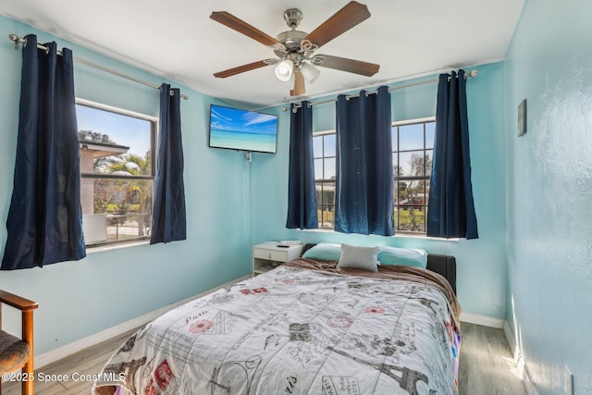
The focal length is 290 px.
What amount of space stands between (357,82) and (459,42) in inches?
42.4

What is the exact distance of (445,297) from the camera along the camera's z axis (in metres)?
2.22

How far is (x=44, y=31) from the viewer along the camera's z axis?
2.24m

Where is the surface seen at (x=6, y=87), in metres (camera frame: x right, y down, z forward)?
(-2.09, -0.80, 2.07)

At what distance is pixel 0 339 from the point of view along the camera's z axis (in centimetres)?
156

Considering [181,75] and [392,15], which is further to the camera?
[181,75]

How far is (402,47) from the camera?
249 centimetres

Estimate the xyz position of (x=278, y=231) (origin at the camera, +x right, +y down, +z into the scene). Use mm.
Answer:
(-242, 485, 4062)

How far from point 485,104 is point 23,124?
12.9ft

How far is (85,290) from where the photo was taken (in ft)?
8.13

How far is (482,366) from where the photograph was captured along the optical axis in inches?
85.3

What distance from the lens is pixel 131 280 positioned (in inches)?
112

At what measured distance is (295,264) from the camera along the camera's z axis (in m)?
2.96

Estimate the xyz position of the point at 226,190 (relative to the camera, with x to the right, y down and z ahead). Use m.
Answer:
(-0.96, -0.10, 3.93)

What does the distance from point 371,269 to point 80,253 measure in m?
2.47

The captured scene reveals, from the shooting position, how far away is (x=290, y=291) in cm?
215

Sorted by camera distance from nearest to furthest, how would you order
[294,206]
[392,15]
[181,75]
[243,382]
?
[243,382]
[392,15]
[181,75]
[294,206]

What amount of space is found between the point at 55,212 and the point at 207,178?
1.67 meters

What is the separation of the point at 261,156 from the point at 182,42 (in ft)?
6.51

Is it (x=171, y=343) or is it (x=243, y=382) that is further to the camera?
(x=171, y=343)

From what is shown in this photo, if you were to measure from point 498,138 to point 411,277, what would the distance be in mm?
1611

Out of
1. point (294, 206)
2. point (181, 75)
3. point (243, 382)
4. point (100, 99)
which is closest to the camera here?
point (243, 382)

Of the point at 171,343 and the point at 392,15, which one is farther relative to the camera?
the point at 392,15
